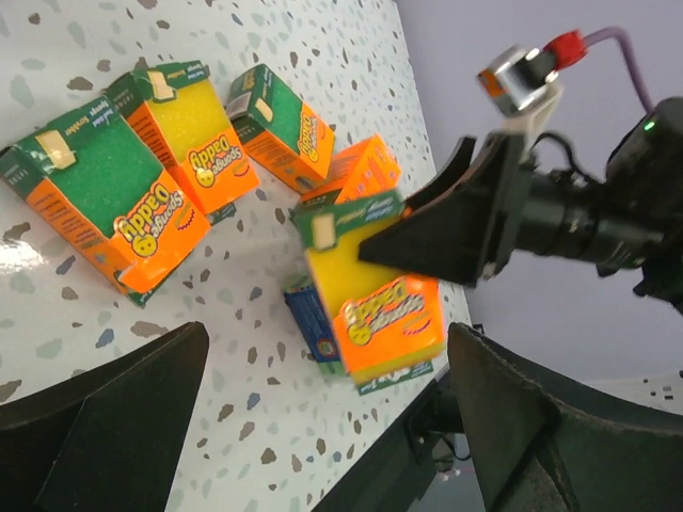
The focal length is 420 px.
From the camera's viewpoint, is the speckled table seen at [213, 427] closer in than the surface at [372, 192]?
yes
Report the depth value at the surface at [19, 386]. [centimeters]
25.2 centimeters
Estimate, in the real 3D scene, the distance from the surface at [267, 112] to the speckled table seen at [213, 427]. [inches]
11.5 inches
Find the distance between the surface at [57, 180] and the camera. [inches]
9.6 inches
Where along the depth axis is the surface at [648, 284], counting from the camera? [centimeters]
29.9 centimeters
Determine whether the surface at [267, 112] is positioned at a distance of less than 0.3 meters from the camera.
no
